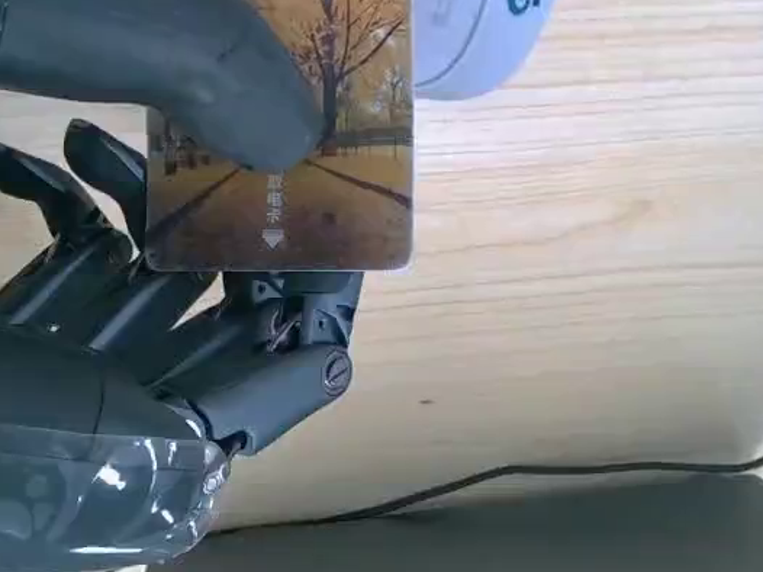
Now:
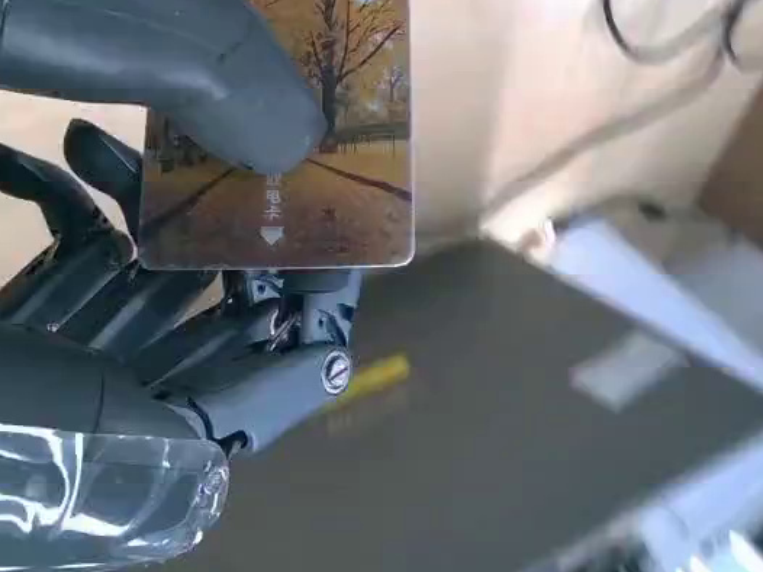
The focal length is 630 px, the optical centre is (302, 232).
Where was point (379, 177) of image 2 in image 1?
moved
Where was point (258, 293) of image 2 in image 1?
moved
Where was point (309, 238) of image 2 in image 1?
moved
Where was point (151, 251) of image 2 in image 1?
moved
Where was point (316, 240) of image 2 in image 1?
moved
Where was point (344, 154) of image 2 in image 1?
moved
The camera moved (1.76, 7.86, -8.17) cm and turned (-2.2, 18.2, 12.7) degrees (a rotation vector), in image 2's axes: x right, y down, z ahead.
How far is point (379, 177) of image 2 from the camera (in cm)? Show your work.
Match in image 1: it moved, so can't triangulate
Depth by eye ~ 12.1 cm
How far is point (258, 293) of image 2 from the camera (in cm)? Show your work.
Match in image 1: it moved, so can't triangulate
Depth by eye ~ 13.2 cm
